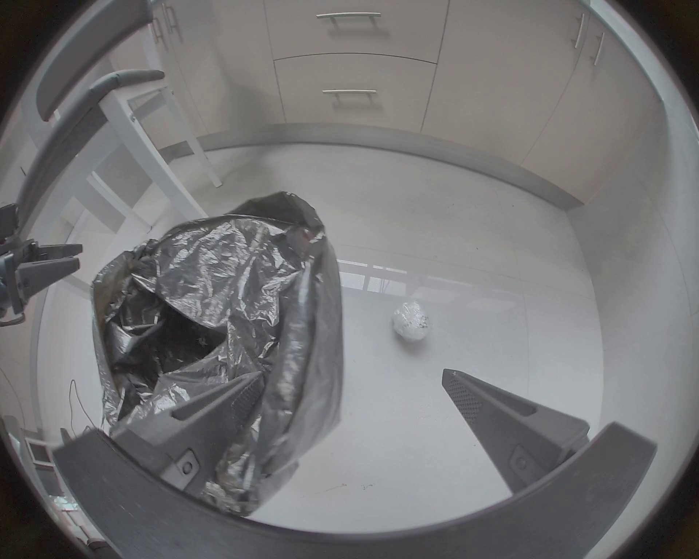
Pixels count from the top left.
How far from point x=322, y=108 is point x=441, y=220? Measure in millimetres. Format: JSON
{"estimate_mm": 505}

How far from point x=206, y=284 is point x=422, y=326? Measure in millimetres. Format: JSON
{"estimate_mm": 302}

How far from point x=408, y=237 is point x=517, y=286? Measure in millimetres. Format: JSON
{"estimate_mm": 327}

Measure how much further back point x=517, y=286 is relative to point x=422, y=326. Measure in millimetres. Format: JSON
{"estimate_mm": 98}

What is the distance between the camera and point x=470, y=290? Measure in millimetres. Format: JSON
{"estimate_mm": 395}

